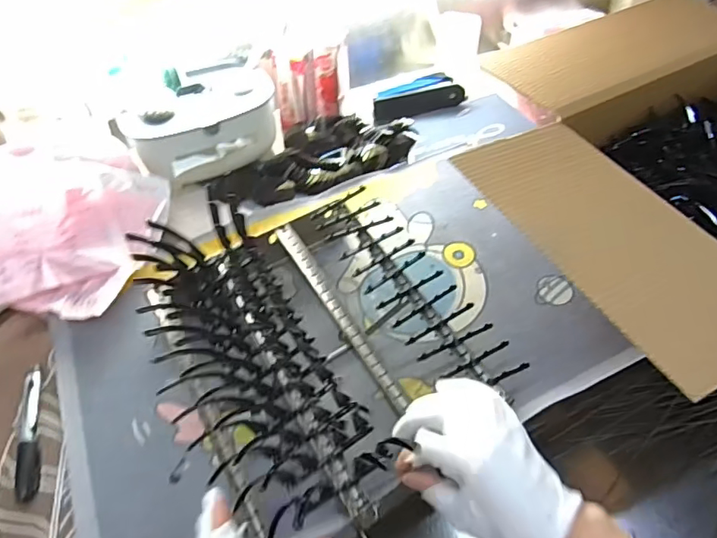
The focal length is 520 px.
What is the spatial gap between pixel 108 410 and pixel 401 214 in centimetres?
40.5

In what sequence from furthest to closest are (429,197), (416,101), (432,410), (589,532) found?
(416,101)
(429,197)
(432,410)
(589,532)

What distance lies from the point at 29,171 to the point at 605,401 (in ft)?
2.54

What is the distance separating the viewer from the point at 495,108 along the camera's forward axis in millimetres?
853

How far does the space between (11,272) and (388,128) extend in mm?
507

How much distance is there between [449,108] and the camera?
0.88 meters

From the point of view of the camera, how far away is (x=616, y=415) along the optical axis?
66.5 cm

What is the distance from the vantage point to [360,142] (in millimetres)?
765

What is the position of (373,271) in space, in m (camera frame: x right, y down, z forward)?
(0.020, 0.000, 0.624)

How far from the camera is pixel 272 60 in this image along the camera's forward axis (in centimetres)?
76.5

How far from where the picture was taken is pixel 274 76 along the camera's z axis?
77.7 cm

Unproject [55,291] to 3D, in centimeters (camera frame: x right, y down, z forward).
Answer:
(-33.7, 2.2, 59.6)

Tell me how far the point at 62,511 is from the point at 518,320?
477mm

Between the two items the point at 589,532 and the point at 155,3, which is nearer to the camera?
the point at 589,532

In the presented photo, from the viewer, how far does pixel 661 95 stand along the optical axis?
2.192 ft

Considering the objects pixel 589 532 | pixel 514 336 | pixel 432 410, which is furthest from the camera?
pixel 514 336

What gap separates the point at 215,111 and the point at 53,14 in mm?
234

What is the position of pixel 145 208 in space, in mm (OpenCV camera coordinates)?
(-269, -80, 667)

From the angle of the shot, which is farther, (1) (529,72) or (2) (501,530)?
(1) (529,72)

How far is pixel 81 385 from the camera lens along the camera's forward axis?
551mm

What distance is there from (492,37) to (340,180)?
1.660ft

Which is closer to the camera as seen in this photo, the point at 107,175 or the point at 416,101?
the point at 107,175

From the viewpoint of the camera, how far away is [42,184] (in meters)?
0.63
